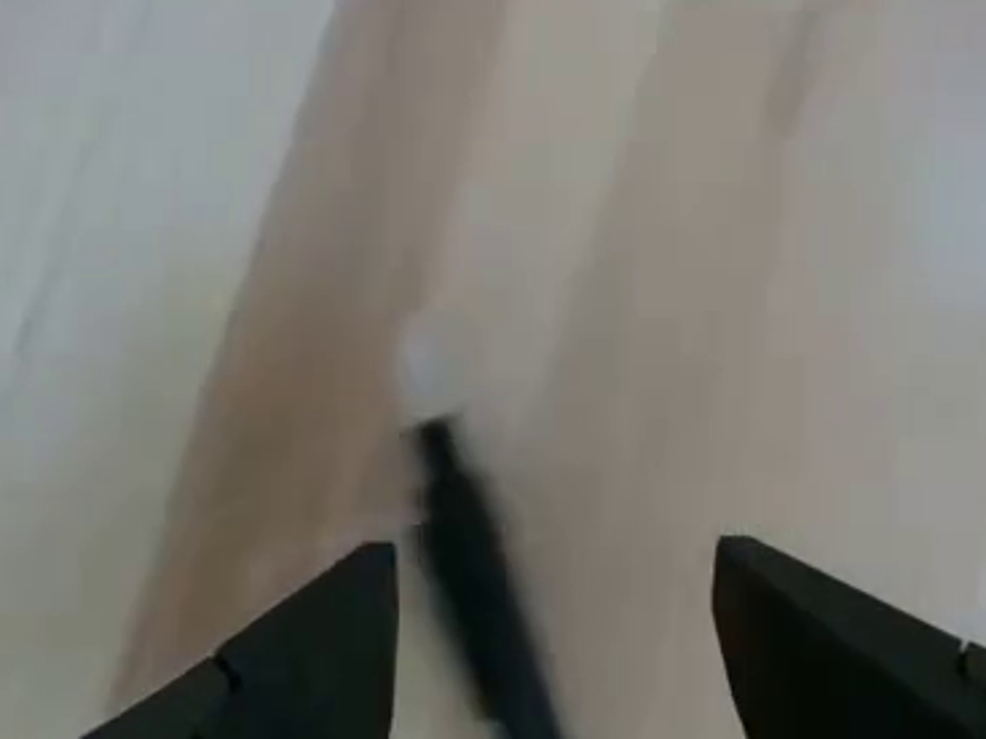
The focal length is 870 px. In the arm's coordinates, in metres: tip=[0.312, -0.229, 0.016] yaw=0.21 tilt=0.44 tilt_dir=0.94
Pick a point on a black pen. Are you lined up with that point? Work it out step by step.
Black pen: pixel (478, 598)
Where the gripper would land: (498, 540)
Offset right in the picture ≈ -0.003 m
Offset up in the picture ≈ -0.009 m
Picture right, in the arm's axes = (cos(yaw), sin(yaw)) = (cos(0.21), sin(0.21)) = (0.978, 0.208)
Picture up, in the arm's axes = (-sin(yaw), cos(yaw)) = (-0.208, 0.978)
Move = offset right · picture right + offset up · picture up = -0.003 · (0.978, 0.208) + (-0.009) · (-0.208, 0.978) = (-0.001, -0.009) m
Goal = tip + move = (0.312, -0.229) + (-0.001, -0.009) = (0.311, -0.238) m
Length of the move = √((-0.001)² + (-0.009)²) = 0.009 m
Lined up (within 0.02 m)? 0.009 < 0.02, so yes
